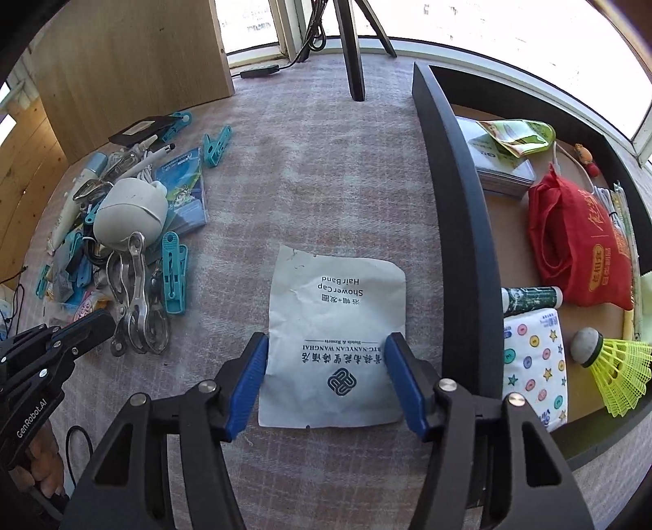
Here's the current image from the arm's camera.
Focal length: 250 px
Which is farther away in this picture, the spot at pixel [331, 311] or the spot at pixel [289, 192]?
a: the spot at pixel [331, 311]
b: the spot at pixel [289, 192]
b

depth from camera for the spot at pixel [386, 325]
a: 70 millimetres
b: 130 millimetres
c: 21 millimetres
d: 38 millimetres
b

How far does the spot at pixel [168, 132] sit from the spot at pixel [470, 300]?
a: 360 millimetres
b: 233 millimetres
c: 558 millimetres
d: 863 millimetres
a

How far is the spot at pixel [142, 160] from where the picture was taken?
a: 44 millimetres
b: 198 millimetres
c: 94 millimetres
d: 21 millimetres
b

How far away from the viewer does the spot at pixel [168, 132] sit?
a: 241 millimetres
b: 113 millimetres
a

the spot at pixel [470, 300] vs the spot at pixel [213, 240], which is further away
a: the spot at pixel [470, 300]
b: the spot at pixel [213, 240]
b

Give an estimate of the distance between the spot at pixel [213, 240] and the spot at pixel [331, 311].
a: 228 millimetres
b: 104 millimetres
b

